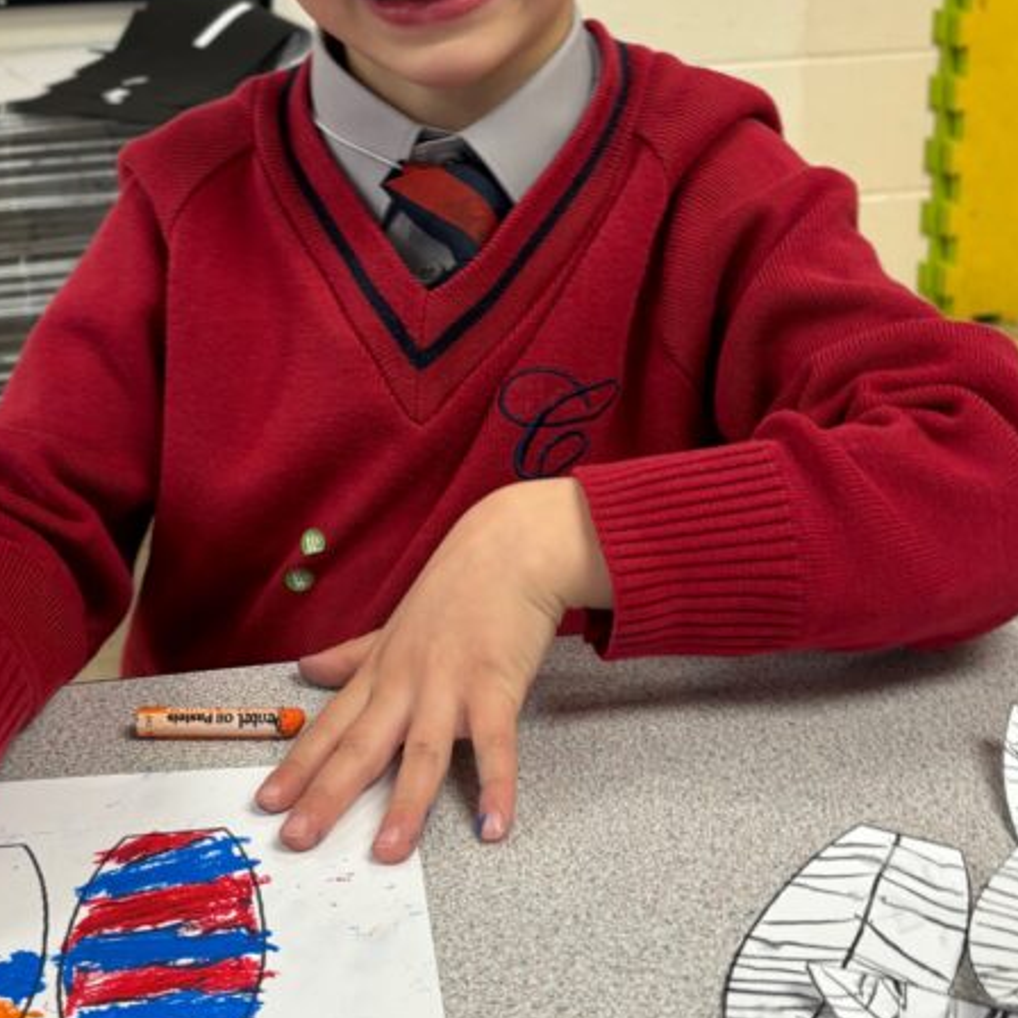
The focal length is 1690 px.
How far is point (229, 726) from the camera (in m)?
0.592
